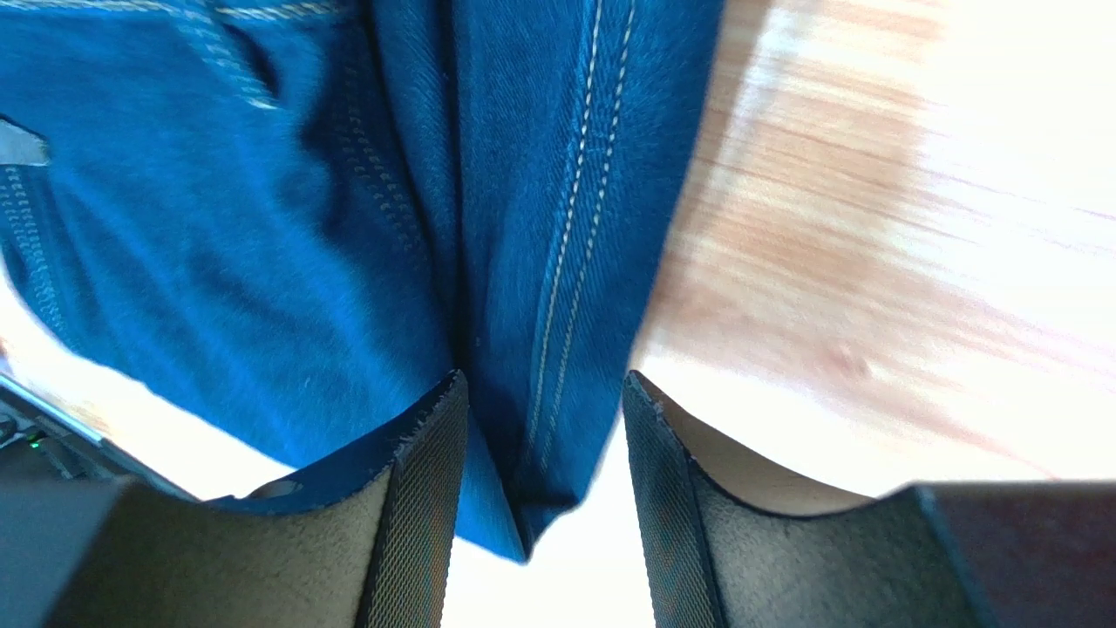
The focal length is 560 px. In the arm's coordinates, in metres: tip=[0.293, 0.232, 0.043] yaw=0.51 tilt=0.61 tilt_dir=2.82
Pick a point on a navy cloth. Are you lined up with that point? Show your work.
Navy cloth: pixel (343, 210)
Going straight down, the gripper lands at: (577, 345)
Error right in the image ≈ -0.069 m
Error up in the image ≈ 0.037 m
Image right, in the arm's axes = (cos(yaw), sin(yaw)) = (cos(0.51), sin(0.51)) = (0.873, 0.488)
Image up, in the arm's axes = (-sin(yaw), cos(yaw)) = (-0.488, 0.873)
Move = error right * image right + error up * image up = -0.069 * (0.873, 0.488) + 0.037 * (-0.488, 0.873) = (-0.078, -0.001) m
New position = tip + move = (0.293, 0.232) + (-0.078, -0.001) = (0.215, 0.231) m
Length of the move = sqrt((-0.078)^2 + (-0.001)^2) = 0.078 m
Lined up (within 0.02 m)? 0.078 >= 0.02, so no
